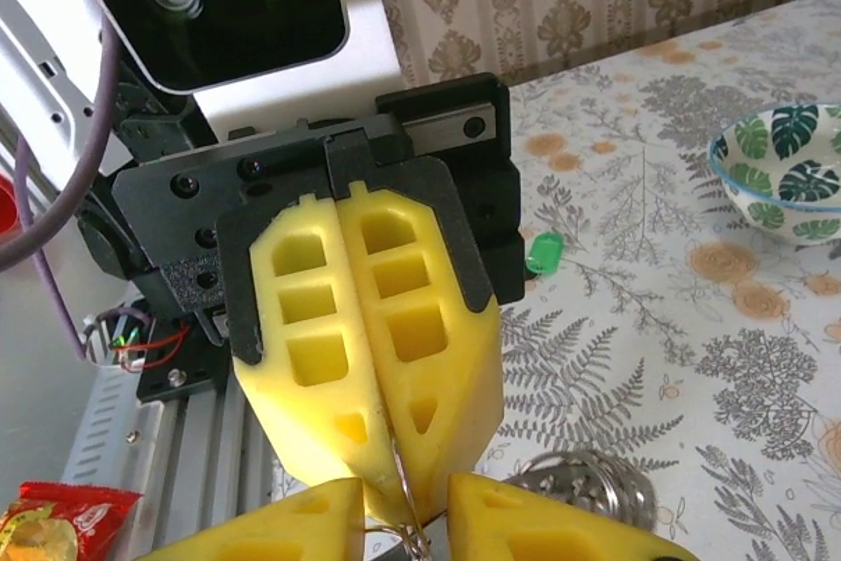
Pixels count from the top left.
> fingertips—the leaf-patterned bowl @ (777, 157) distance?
424 millimetres.
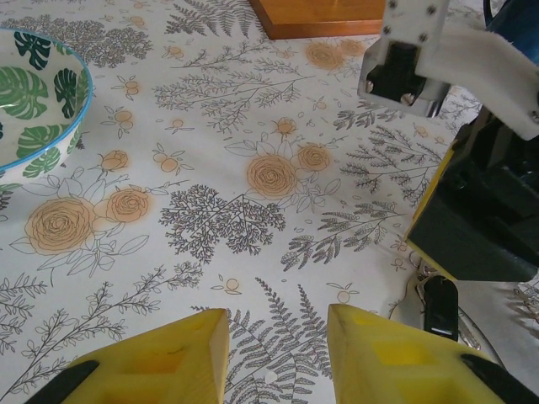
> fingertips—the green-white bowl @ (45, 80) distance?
242 millimetres.
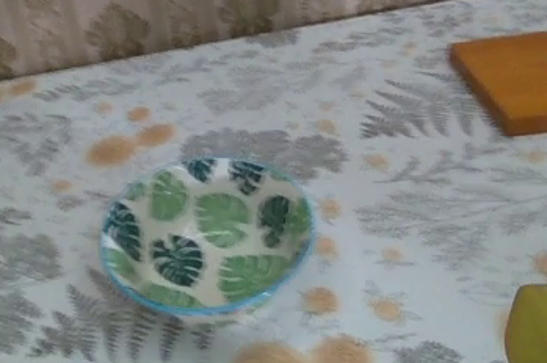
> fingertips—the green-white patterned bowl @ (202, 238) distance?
312 millimetres.
